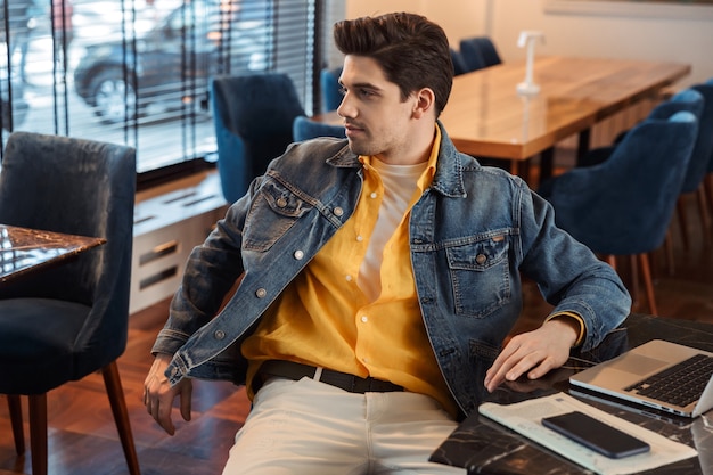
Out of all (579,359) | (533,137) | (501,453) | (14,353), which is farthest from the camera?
(533,137)

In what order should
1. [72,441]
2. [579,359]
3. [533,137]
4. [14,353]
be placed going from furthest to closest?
1. [533,137]
2. [72,441]
3. [14,353]
4. [579,359]

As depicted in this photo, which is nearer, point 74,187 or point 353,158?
point 353,158

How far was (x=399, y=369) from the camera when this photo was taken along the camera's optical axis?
1.81 metres

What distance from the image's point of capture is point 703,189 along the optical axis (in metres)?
6.75

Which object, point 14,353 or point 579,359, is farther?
point 14,353

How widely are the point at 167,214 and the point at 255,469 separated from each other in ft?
9.18

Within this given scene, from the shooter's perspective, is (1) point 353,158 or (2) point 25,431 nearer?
(1) point 353,158

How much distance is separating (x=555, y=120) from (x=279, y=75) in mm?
1127

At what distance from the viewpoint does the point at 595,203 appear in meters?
3.86

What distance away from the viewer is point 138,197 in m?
4.57

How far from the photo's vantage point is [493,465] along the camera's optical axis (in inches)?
50.3

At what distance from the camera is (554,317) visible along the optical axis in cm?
172

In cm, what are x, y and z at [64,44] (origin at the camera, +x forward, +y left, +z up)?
(410, 112, 74)

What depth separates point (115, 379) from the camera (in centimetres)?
272

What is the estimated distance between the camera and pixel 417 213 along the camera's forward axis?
1838mm

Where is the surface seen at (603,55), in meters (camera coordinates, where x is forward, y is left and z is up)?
(7.29, -1.69, 1.25)

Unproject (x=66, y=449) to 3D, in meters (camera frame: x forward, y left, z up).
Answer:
(2.94, 0.80, -0.58)

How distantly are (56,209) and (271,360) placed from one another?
1.17 metres

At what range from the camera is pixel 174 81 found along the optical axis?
494 centimetres

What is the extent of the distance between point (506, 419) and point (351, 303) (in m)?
0.52

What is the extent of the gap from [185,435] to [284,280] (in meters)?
1.36

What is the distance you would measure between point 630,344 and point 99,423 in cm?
186
